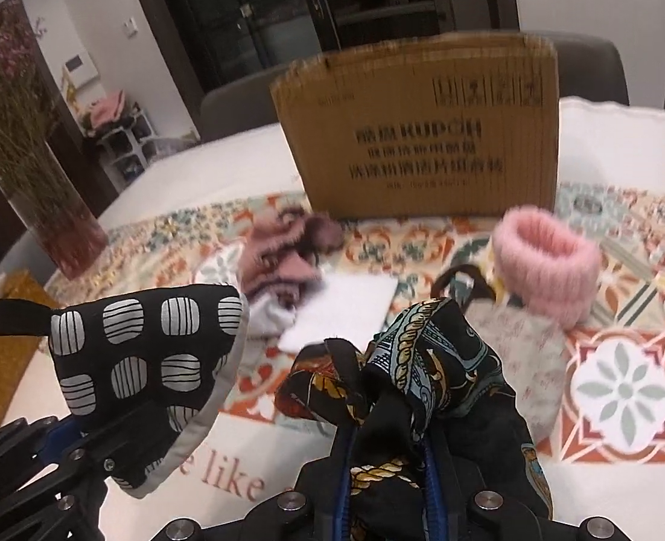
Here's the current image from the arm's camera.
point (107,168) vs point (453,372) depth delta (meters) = 1.74
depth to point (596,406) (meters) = 0.17
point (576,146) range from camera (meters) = 0.38
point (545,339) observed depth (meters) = 0.19
